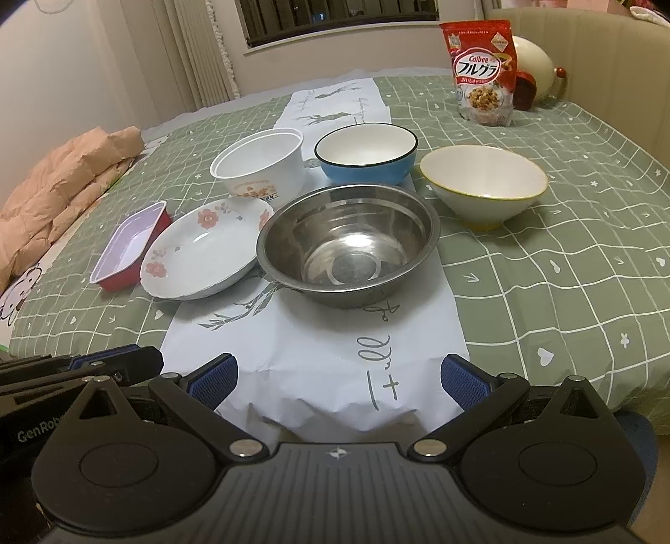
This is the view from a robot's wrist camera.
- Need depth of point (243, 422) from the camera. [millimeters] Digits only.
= 242
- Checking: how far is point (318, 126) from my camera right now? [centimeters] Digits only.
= 66.8
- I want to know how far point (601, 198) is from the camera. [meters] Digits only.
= 0.335
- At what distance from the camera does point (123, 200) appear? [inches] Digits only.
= 25.3
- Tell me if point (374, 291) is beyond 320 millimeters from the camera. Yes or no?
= no
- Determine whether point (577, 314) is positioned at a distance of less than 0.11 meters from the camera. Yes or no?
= no
